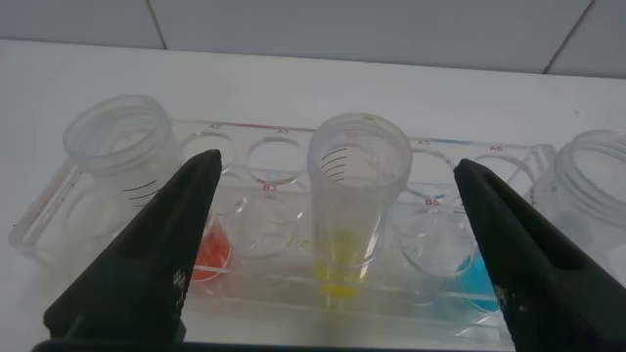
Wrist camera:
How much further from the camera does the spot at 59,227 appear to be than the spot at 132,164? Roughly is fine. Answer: 13 centimeters
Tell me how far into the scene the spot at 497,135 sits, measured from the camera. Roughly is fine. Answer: 27 centimeters
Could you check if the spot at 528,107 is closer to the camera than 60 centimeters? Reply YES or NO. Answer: YES
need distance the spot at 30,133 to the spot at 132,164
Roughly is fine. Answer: 27 centimeters
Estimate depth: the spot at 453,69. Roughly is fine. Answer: 33 centimeters
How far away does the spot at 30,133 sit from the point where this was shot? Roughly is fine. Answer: 28 centimeters
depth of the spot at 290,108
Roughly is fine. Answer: 29 centimeters
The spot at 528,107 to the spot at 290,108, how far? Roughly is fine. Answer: 22 centimeters
